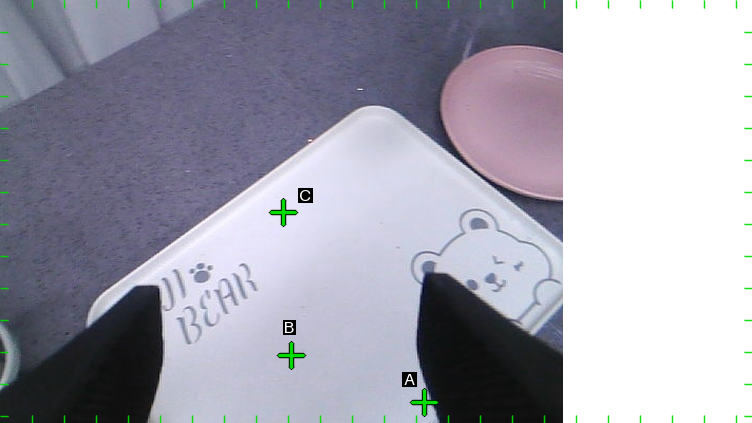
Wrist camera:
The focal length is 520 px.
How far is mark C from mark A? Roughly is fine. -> About 201 mm.
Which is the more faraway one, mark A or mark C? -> Mark C.
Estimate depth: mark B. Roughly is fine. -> About 440 mm.
